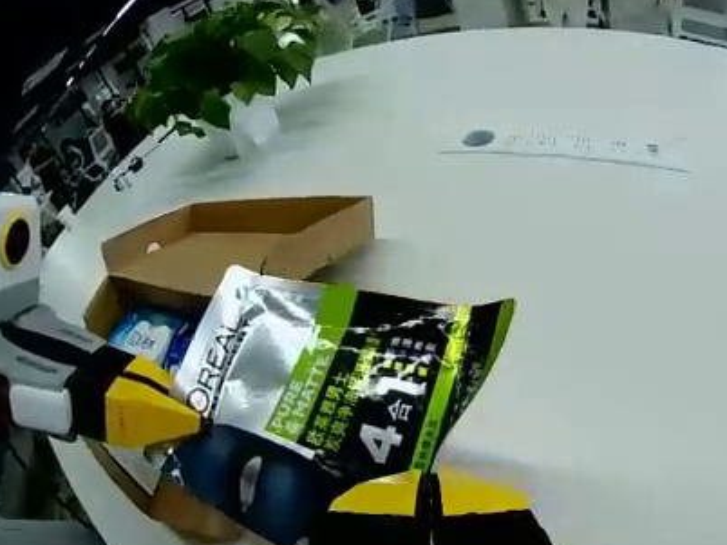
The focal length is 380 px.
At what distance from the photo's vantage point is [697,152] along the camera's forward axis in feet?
0.962

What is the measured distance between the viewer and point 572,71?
0.496 meters

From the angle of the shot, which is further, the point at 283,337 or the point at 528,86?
the point at 528,86

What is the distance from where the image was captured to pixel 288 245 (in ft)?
0.820

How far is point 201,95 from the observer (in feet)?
1.798

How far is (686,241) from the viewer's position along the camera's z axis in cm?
23.7

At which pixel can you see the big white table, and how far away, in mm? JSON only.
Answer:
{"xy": [718, 294], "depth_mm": 197}

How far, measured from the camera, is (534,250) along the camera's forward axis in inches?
11.56

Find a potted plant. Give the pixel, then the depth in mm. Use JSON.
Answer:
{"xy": [219, 67], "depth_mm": 538}

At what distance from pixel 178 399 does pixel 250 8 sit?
635 mm

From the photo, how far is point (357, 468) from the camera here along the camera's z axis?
13.4 centimetres

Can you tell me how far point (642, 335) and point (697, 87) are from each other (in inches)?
19.81

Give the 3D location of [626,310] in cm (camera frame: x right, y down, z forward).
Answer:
(18.8, 2.5, 22.7)

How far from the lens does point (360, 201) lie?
1.075 feet

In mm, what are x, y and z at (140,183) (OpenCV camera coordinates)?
(-662, -266, 960)

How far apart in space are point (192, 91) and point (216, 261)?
36.6 centimetres

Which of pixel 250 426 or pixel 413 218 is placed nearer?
pixel 250 426

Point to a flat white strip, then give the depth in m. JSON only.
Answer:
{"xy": [572, 149], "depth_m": 0.364}

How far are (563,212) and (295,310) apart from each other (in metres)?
0.258

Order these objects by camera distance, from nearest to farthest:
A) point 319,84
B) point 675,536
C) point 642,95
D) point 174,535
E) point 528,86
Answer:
point 675,536 → point 174,535 → point 642,95 → point 528,86 → point 319,84
